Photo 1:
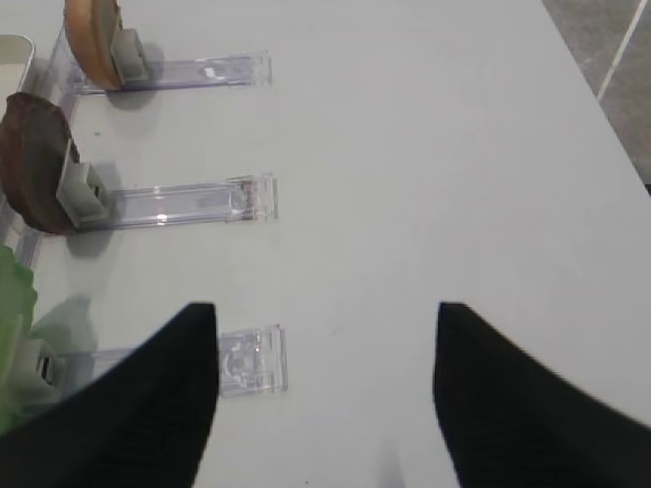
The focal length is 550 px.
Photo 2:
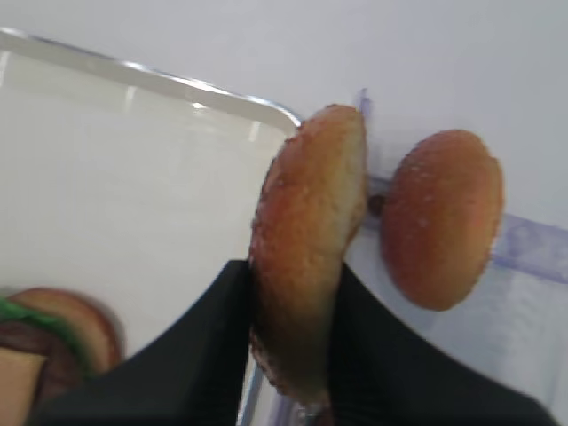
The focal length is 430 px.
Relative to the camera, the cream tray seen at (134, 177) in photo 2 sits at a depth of 27.2 centimeters.
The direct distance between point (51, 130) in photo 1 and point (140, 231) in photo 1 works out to 8.6 centimeters.
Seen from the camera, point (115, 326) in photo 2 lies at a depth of 27.6 centimeters.
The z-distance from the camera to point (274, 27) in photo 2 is 26.7 centimeters.
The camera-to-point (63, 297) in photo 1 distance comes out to 36.1 centimeters.
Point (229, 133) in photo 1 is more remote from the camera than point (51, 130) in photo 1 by 8.8 centimeters.
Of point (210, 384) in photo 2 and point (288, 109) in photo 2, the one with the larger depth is point (288, 109) in photo 2.
